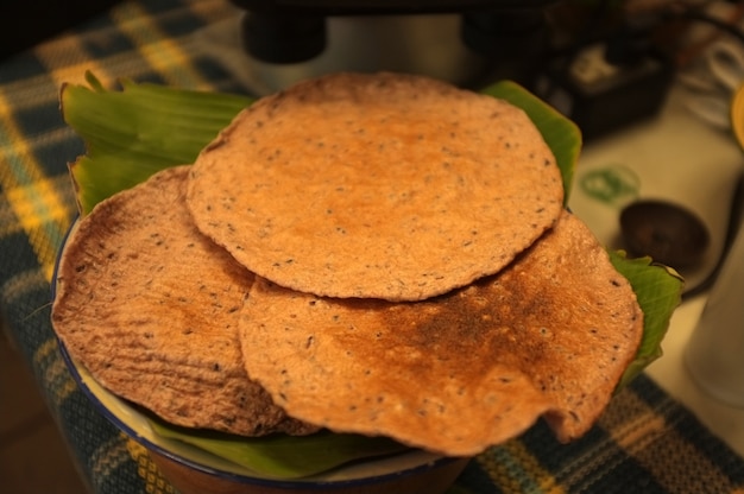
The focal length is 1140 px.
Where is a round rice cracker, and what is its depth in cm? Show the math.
Pixel: (454, 352)
Endpoints: (251, 373), (640, 330)
Apparent size = √((640 - 251)² + (373 - 330)²) = 391 px
Real size ≈ 15.5 cm
Distance = focal length · real size / apparent size = 1140 · 15.5 / 391 = 45.2 cm
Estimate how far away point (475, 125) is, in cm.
55.0
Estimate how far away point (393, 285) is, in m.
0.463
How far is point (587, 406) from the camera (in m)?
0.437
